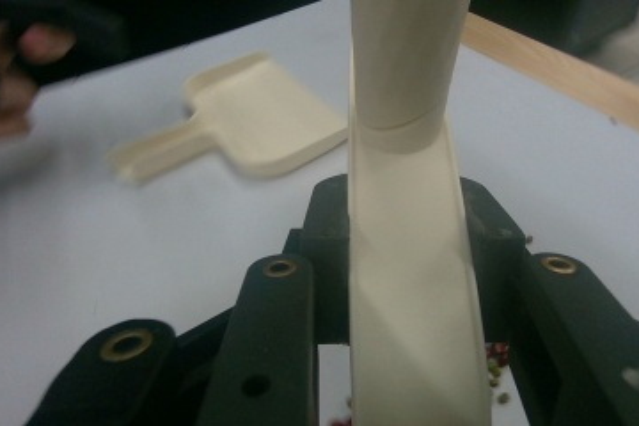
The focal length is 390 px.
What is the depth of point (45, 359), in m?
0.219
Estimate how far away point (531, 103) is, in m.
0.351
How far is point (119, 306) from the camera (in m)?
0.239
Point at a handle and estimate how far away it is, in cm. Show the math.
Location: (157, 155)
Opposite edges: (118, 171), (204, 128)
Span in pixels = √((204 - 118)² + (171 - 128)²) = 96 px
True span ≈ 7.5 cm
Distance = focal length × true span / span in pixels = 390 × 7.5 / 96 = 30.5 cm
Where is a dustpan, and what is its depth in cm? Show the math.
Location: (260, 119)
Opposite edges: (117, 170), (315, 96)
Span in pixels = √((315 - 117)² + (170 - 96)²) = 211 px
True span ≈ 18.2 cm
Distance = focal length × true span / span in pixels = 390 × 18.2 / 211 = 33.6 cm
